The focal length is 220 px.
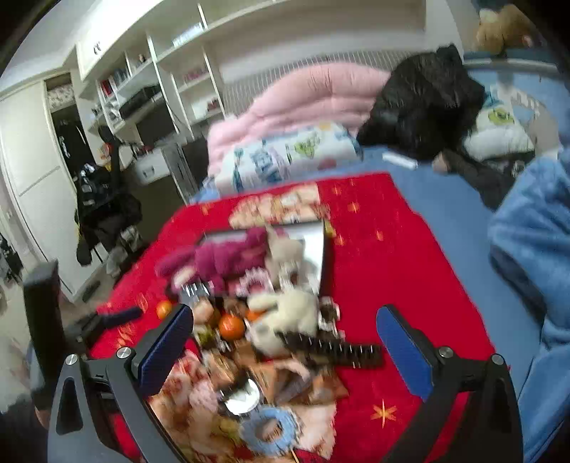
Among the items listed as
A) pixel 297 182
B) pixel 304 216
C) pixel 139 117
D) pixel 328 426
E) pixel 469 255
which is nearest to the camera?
pixel 328 426

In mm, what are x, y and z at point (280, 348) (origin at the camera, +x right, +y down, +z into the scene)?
(-5, 131, 250)

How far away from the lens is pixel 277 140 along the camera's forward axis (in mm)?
980

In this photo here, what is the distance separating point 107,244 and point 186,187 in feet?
2.148

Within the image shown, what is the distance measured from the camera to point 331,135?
0.846 meters

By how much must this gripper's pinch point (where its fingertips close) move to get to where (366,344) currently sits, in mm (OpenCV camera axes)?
(93, 81, 90)

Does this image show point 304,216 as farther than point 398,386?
Yes

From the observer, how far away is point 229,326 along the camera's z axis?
0.969 feet

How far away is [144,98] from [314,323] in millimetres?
1812

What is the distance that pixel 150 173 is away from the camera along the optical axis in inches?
50.90

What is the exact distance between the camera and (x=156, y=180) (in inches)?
54.54

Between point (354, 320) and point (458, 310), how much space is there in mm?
156

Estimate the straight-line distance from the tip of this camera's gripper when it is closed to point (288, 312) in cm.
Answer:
14.7

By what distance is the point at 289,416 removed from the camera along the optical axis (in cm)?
18.2

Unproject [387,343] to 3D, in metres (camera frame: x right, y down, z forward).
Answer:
(0.052, 0.051, 0.094)

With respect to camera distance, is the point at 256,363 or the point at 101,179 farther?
the point at 101,179

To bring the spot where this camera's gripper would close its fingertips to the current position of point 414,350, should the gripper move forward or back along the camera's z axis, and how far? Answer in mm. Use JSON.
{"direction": "back", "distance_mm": 60}

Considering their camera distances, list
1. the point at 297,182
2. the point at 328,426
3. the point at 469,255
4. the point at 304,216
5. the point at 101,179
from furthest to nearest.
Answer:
the point at 101,179 → the point at 297,182 → the point at 304,216 → the point at 469,255 → the point at 328,426

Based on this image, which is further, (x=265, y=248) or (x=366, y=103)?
(x=366, y=103)

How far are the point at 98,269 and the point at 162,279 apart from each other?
1.982m

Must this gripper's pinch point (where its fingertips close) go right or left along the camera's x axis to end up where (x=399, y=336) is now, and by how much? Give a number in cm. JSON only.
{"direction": "right", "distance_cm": 5.1}

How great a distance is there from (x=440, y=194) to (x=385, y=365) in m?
0.506

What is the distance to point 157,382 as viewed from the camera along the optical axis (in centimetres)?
6.4

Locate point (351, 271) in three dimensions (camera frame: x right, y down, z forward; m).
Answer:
(0.115, 0.050, 0.362)

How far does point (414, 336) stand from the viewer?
75 mm

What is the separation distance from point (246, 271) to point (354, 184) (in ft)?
1.389

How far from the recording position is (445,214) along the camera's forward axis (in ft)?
1.383
